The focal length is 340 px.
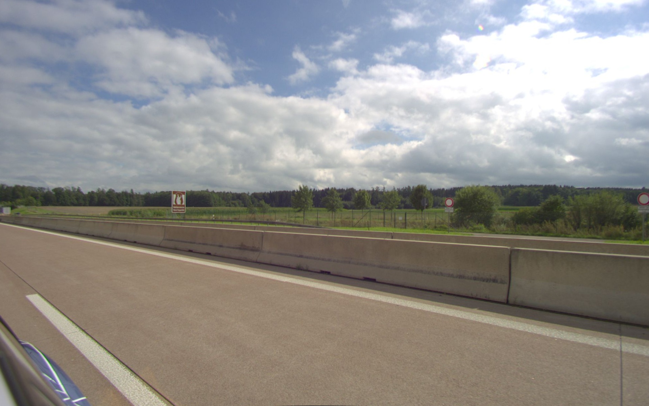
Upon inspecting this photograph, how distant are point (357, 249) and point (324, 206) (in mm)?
66712

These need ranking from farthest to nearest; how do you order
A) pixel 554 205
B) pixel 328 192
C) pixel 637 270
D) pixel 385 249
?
pixel 328 192, pixel 554 205, pixel 385 249, pixel 637 270

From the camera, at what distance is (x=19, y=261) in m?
9.99

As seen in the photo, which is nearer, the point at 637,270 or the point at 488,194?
the point at 637,270

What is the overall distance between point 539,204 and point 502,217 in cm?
650

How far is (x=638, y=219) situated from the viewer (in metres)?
50.4

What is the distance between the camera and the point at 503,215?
61578mm

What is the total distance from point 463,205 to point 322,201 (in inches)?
1110

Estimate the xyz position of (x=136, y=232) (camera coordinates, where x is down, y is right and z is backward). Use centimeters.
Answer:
(131, -806, -1485)

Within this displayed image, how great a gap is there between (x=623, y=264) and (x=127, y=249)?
45.5 feet

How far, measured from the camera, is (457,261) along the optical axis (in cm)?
563

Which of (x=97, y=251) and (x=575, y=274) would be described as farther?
(x=97, y=251)

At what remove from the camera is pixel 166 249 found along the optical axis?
1238 cm

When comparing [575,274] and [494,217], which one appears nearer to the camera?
[575,274]

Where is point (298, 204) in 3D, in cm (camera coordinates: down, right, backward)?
(65, -461, -7292)

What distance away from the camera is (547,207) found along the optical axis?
2265 inches

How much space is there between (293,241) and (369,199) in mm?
65047

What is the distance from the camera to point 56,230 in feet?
79.3

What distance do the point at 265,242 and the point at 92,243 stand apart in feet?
36.0

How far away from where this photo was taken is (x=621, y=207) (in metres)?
50.0

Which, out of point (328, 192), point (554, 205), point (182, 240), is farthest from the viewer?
point (328, 192)

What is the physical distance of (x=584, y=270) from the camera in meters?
4.55

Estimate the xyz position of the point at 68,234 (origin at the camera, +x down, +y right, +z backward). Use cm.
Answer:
(202, -1581, -2120)
